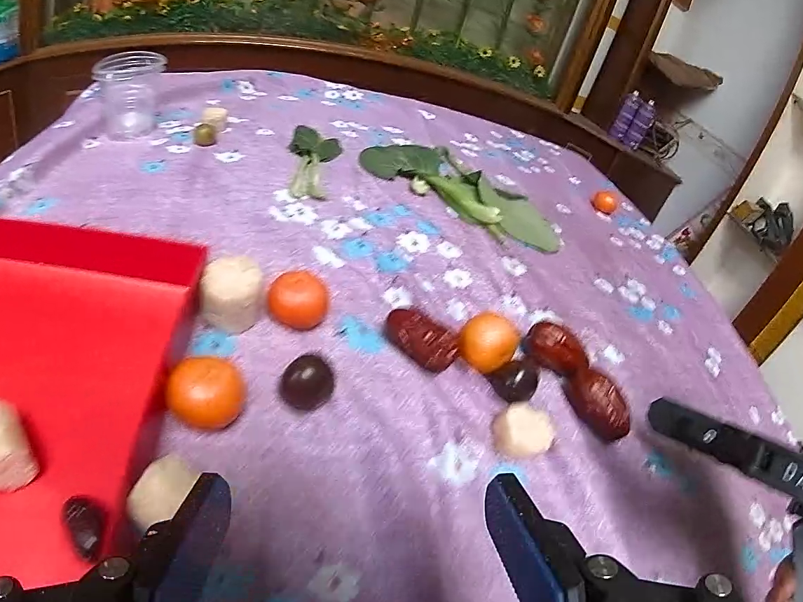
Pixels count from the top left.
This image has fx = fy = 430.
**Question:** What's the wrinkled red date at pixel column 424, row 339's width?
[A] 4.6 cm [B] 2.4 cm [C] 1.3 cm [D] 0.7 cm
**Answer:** B

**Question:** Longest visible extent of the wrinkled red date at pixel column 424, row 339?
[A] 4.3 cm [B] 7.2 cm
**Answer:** A

